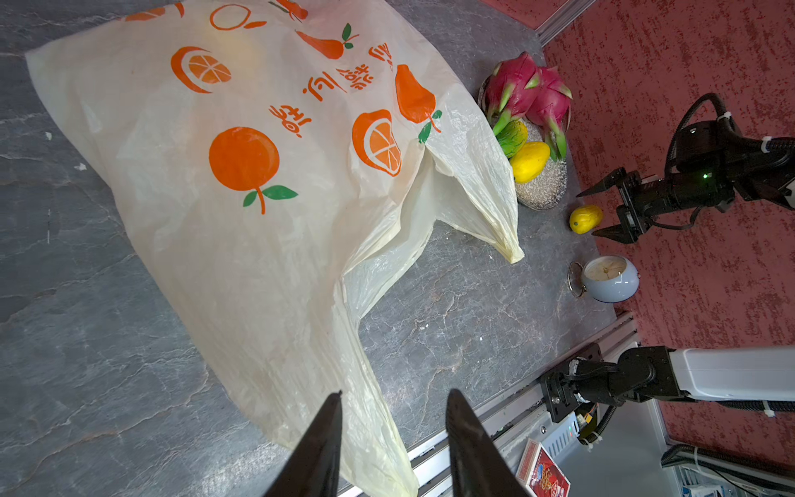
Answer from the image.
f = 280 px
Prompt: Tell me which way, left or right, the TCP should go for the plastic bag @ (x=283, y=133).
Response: Left.

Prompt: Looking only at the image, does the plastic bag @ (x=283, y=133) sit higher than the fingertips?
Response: Yes.

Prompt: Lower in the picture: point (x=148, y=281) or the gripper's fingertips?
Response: The gripper's fingertips.

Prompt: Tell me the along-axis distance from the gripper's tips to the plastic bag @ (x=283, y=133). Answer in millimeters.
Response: About 148 mm.

